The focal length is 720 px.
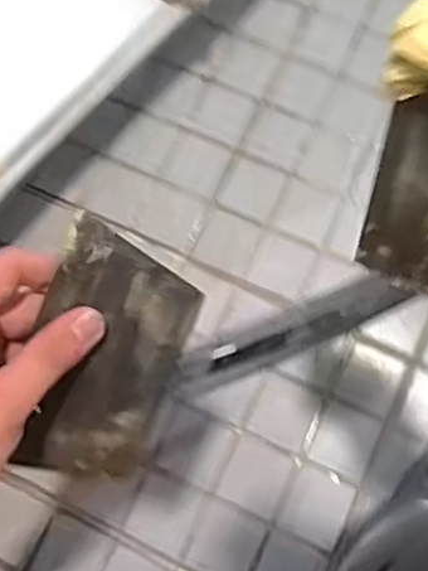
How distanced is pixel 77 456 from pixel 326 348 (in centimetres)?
53.9

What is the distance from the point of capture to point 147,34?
2.671ft

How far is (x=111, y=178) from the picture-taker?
0.963 metres

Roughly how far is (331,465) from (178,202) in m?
0.379

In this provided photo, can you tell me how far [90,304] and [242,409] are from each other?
0.540 m

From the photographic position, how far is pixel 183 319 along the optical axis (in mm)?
383

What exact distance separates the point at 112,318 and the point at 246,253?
566 mm

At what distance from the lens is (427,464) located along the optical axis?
0.830 meters

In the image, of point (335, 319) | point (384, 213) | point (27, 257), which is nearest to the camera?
point (384, 213)

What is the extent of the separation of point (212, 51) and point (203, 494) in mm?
573

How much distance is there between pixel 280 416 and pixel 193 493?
0.132 metres

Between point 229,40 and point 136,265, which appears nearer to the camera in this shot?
point 136,265

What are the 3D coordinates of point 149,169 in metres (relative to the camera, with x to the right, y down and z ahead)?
(-0.088, -0.162, 0.999)

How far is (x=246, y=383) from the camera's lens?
87.9 centimetres

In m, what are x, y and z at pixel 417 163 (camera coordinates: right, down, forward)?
(0.080, -0.048, 0.271)

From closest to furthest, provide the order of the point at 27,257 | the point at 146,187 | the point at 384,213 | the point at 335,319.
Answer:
the point at 384,213 → the point at 27,257 → the point at 335,319 → the point at 146,187

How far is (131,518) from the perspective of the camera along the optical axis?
0.883m

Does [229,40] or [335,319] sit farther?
[229,40]

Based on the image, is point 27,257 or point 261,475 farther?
point 261,475

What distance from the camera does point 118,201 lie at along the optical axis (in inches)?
38.11

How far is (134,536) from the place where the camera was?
0.880 m

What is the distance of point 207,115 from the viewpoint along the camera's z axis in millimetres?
981

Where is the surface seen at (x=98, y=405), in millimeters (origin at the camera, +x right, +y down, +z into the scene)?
(-57, 60, 390)
